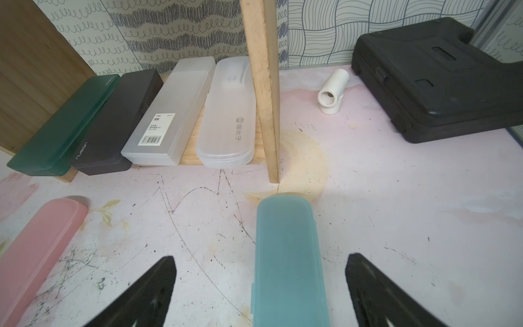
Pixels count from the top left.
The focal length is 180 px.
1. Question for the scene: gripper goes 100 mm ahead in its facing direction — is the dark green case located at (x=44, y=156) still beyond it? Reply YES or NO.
YES.
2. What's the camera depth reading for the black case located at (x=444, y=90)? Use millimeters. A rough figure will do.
257 mm.
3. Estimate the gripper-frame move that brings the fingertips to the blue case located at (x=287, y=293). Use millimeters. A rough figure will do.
29 mm right, 115 mm down, 51 mm forward.
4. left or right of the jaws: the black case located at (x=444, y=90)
Right.
